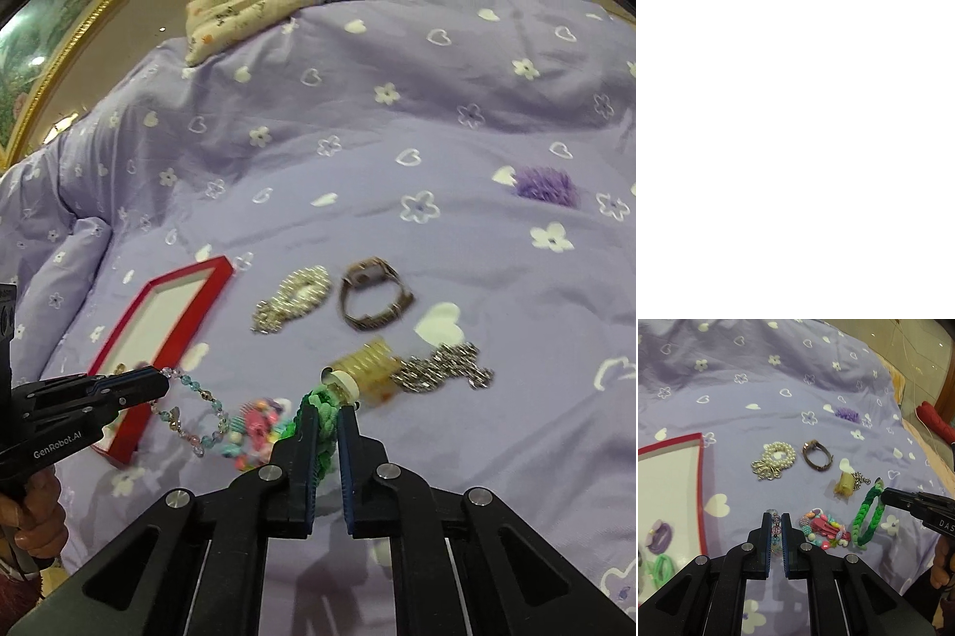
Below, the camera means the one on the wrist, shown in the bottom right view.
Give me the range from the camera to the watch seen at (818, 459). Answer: The watch seen at (818, 459) sits about 11.3 inches away.
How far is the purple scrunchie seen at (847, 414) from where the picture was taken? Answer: About 15.8 inches from the camera.
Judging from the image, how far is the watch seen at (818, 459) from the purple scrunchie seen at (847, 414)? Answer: They're about 8.6 inches apart.
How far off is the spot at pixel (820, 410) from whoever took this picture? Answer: 17.0 inches, roughly.
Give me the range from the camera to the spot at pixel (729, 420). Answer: The depth is 11.6 inches.
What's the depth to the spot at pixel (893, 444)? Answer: It's 16.1 inches away.
